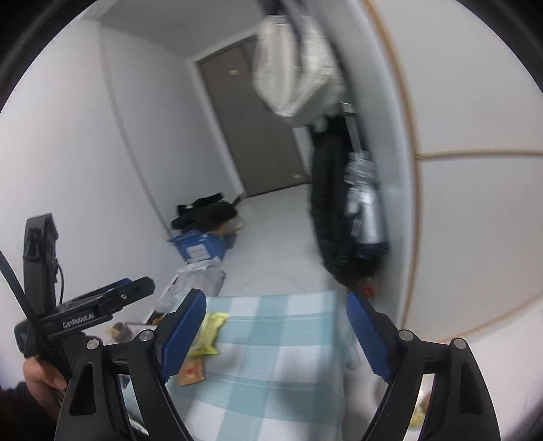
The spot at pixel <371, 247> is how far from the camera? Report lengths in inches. 15.8
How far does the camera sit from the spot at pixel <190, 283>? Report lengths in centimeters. 115.3
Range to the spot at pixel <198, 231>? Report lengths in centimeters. 132.8
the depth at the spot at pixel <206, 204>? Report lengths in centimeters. 149.3
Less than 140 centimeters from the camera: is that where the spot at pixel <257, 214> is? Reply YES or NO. NO
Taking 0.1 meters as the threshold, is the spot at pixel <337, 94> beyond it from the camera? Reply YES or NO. YES
